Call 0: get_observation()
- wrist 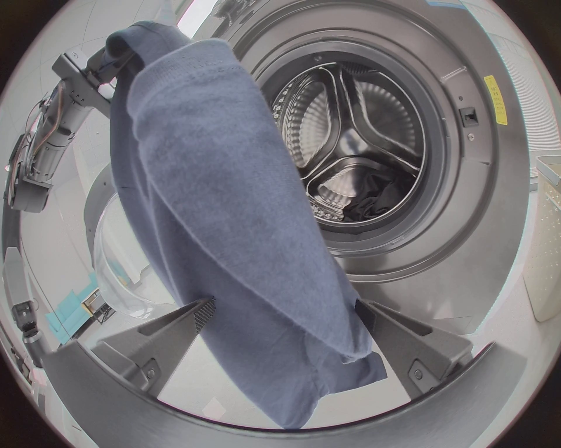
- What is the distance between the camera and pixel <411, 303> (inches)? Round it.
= 9
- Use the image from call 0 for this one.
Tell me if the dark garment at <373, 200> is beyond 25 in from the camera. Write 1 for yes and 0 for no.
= 0
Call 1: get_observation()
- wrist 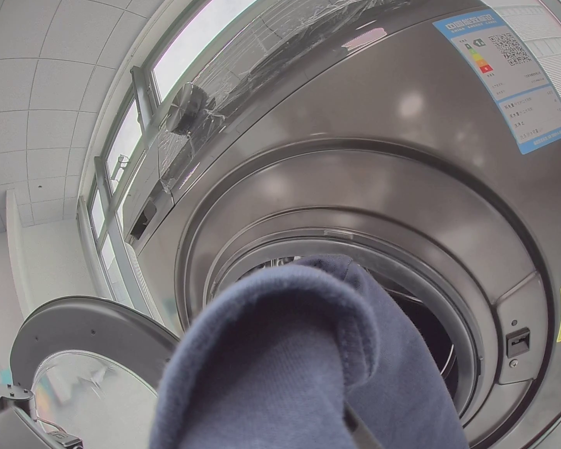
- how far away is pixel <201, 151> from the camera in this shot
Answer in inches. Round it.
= 8
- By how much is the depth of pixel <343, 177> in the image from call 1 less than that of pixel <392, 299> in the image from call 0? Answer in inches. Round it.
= 4
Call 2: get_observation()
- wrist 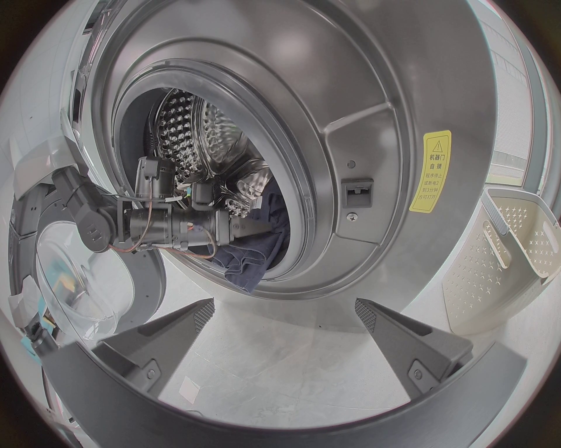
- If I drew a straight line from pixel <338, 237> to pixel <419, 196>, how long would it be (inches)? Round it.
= 3
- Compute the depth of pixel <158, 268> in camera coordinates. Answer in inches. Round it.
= 12
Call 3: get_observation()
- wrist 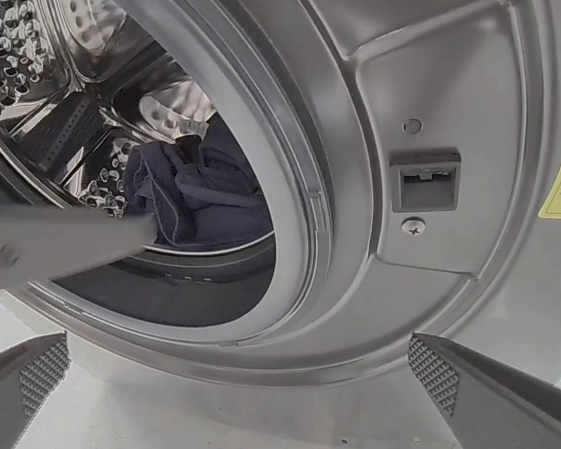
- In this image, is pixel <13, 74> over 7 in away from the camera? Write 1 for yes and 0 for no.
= 1
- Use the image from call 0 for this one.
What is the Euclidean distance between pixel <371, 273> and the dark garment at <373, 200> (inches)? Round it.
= 6
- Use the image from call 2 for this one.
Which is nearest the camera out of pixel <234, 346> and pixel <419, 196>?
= pixel <419, 196>
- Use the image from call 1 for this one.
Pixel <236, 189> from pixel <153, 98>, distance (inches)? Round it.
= 77
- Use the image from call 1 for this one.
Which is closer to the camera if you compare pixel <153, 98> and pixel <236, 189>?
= pixel <236, 189>
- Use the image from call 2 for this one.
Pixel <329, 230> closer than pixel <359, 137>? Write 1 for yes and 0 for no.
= 0
